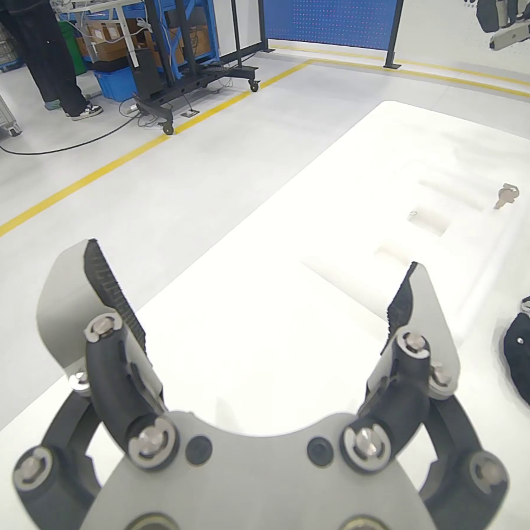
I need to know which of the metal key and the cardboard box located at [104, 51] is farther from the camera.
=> The cardboard box.
